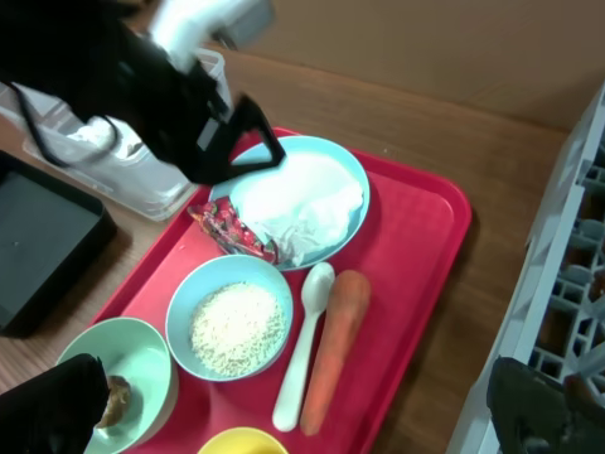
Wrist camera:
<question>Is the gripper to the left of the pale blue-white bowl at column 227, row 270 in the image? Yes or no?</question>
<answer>No</answer>
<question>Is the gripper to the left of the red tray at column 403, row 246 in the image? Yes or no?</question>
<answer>Yes</answer>
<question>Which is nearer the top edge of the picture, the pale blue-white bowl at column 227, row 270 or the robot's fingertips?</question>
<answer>The pale blue-white bowl at column 227, row 270 is closer to the top edge than the robot's fingertips.</answer>
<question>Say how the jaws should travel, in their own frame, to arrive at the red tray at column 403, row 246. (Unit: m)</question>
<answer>In the end effector's own frame, reaching the red tray at column 403, row 246 takes a move of 0.111 m to the right, 0.124 m down and 0.306 m forward.</answer>
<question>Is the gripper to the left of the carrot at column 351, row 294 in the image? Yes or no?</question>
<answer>Yes</answer>
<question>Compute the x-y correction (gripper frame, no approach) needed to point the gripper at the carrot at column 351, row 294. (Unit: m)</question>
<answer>To center the carrot at column 351, row 294 on the tool axis, the gripper moves 0.049 m to the right and 0.137 m down.</answer>
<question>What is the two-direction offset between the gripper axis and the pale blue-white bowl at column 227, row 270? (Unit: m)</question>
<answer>Go 0.068 m to the left and 0.136 m down.</answer>
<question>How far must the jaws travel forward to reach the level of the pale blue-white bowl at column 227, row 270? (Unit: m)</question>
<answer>I'd say 0.277 m.</answer>
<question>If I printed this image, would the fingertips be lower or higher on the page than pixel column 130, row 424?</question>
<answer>The fingertips are higher in the image.</answer>
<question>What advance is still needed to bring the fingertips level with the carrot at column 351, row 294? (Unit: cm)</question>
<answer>About 23.7 cm.</answer>
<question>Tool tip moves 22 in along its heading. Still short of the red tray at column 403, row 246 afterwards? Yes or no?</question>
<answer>No</answer>
